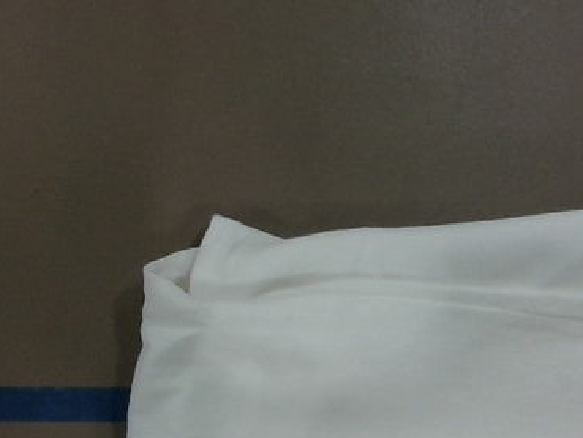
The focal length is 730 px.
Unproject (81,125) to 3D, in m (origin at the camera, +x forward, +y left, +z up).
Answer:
(0.236, 0.069, 0.030)

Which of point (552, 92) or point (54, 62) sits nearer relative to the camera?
point (54, 62)

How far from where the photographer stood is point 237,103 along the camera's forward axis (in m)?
0.246

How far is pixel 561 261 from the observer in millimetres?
251

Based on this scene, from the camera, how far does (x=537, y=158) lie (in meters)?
0.264

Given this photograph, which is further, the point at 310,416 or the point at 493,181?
the point at 493,181

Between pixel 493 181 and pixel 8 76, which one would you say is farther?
pixel 493 181

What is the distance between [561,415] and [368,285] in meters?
0.075

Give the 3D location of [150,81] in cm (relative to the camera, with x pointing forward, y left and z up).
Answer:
(24.2, 4.7, 4.6)

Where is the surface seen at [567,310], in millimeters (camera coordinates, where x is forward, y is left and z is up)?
(249, -90, -30)

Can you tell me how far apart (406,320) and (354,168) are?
53 millimetres

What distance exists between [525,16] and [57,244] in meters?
0.185

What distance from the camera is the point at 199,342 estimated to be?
0.740 ft

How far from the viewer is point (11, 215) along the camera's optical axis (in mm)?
228

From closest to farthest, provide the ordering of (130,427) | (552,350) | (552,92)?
(130,427) < (552,350) < (552,92)

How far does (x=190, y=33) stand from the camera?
247 millimetres

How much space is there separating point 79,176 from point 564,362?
16.9cm

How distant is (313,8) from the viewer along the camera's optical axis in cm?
25.6

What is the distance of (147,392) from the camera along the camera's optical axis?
0.730 ft

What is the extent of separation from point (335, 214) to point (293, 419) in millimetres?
67

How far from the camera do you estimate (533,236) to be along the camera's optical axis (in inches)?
9.92

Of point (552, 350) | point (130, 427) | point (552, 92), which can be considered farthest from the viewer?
point (552, 92)

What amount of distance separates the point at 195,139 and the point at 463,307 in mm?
103
